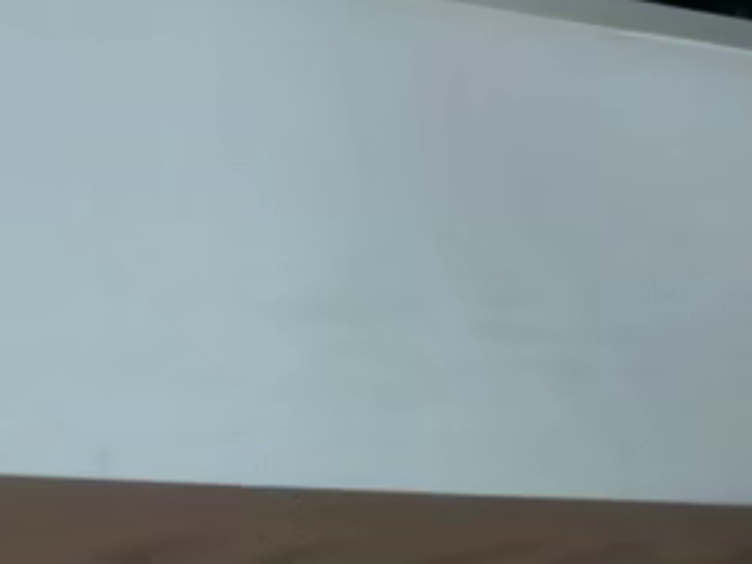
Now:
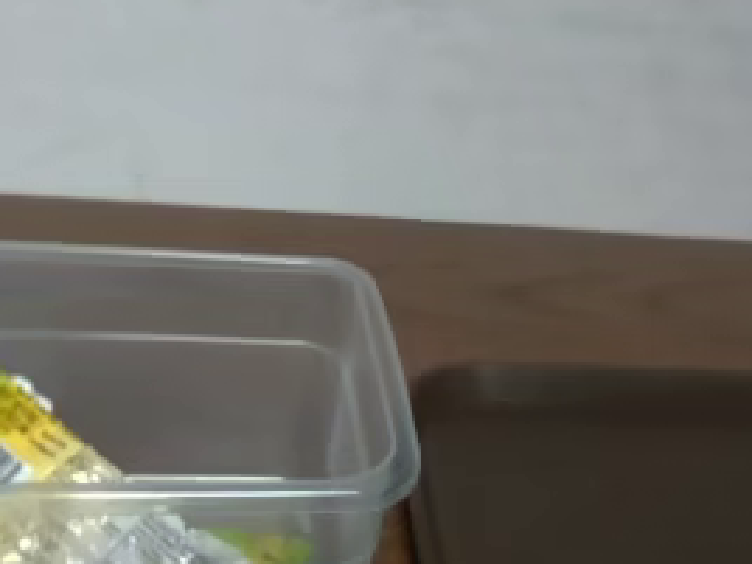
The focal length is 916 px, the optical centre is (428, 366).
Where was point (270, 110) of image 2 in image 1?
[226, 399]
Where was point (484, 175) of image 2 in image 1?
[416, 450]
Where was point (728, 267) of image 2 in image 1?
[635, 531]
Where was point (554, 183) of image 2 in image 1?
[479, 456]
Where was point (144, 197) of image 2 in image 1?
[108, 473]
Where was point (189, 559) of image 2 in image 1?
out of view
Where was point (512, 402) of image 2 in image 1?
out of view
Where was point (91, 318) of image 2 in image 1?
out of view
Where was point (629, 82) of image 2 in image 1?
[542, 372]
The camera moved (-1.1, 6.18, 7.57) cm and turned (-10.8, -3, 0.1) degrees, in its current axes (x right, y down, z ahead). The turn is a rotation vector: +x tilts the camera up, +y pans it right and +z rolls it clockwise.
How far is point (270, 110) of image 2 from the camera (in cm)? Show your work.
Match in image 1: (226, 399)
Lens distortion: small
With the camera's turn undone = (226, 399) rotated by (10.8, 3, -0.1) degrees = (274, 226)
Disparity in y = 226 − 110 = 116 px
Pixels from centre = 226 − 366 = -140 px
Depth = (focal length × move down − pixels from centre × move ahead) ÷ disparity = (916 × 6.18 − (-140) × 7.57) ÷ 116 = (5660.88 − (-1059.8)) ÷ 116 = 6720.68 ÷ 116 = 57.9 cm
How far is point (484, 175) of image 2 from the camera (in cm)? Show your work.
Match in image 1: (416, 450)
Lens distortion: small
With the camera's turn undone = (416, 450) rotated by (10.8, 3, -0.1) degrees = (464, 277)
Disparity in y = 277 − 175 = 102 px
Pixels from centre = 277 − 366 = -89 px
Depth = (focal length × move down − pixels from centre × move ahead) ÷ disparity = (916 × 6.18 − (-89) × 7.57) ÷ 102 = (5660.88 − (-673.73)) ÷ 102 = 6334.61 ÷ 102 = 62.1 cm
